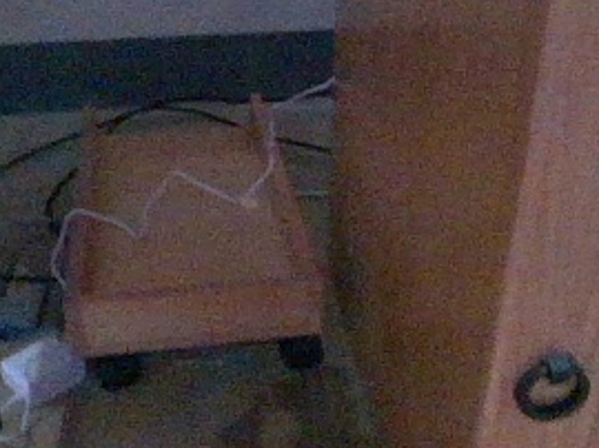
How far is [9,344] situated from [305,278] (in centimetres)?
37.0

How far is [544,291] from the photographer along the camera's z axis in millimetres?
427

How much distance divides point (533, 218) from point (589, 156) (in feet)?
0.12

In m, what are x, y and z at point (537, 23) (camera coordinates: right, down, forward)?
(0.098, -0.083, 0.364)

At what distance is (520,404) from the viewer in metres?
0.47

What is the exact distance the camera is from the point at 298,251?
0.98m

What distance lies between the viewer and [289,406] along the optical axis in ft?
2.96

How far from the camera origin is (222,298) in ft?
2.98

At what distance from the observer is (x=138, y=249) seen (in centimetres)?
104.4

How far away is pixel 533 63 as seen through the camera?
37.3cm

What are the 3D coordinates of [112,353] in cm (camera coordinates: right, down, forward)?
(-19.5, 13.5, 91.9)

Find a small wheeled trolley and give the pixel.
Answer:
(191, 253)

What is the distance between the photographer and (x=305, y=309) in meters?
0.93
